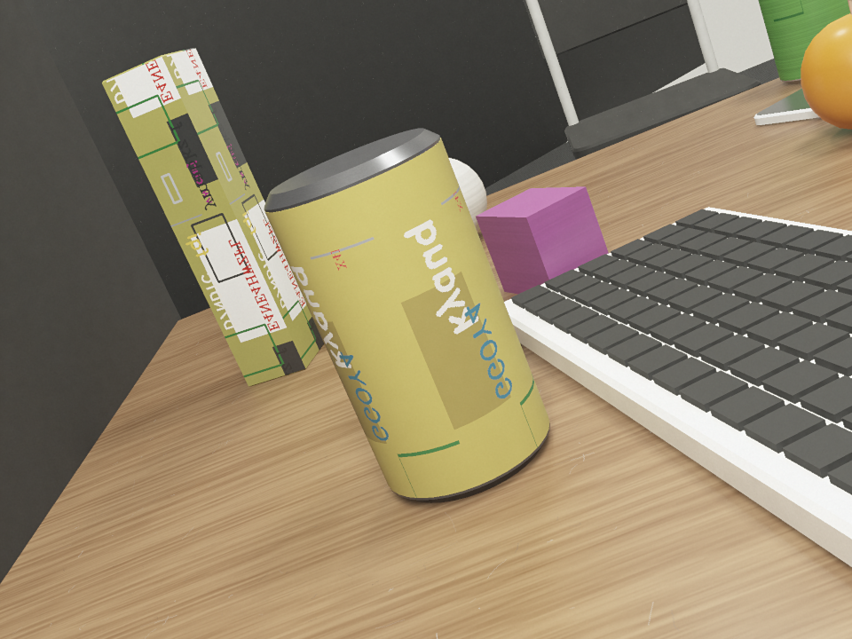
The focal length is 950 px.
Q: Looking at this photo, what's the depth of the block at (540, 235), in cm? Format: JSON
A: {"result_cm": 48.6}
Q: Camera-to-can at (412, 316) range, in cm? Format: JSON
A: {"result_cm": 31.0}
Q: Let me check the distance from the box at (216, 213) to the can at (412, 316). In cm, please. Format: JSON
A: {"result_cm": 25.1}
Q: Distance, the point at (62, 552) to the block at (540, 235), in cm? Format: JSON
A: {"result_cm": 27.6}
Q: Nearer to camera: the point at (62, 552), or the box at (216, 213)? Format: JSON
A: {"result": "point at (62, 552)"}
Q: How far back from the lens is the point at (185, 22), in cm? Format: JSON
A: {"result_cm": 380.3}
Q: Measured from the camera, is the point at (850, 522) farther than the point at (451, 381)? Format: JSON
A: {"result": false}
